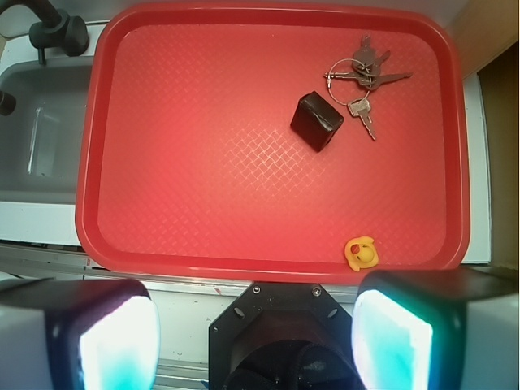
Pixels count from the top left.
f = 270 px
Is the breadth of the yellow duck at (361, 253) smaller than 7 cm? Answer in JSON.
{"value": true}
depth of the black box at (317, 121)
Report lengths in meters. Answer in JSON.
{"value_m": 0.258}
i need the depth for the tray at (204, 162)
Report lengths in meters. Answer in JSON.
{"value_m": 0.308}
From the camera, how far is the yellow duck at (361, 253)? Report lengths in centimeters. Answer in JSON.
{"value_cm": 28.7}
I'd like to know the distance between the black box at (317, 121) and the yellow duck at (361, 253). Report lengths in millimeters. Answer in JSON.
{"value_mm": 148}
